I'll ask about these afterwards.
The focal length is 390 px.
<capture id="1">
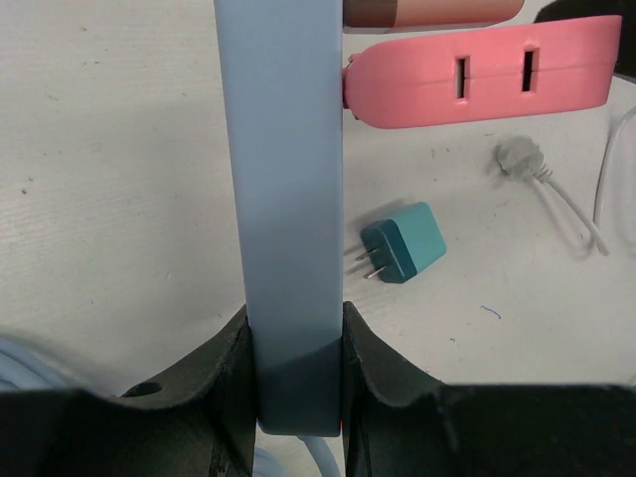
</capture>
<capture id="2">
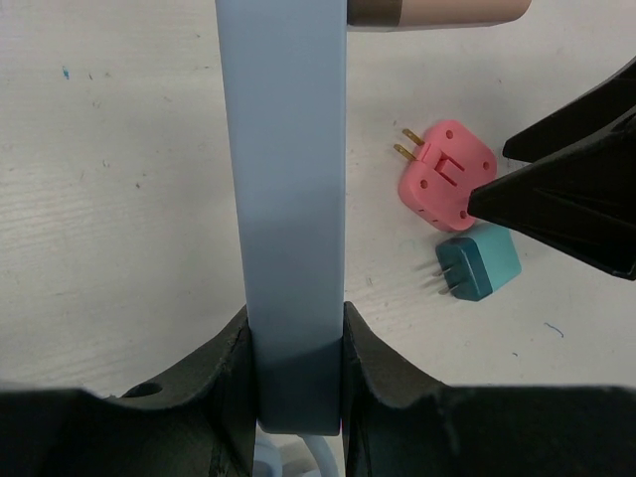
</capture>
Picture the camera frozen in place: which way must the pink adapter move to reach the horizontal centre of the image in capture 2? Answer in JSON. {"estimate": "left"}
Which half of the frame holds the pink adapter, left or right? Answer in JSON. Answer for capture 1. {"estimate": "right"}
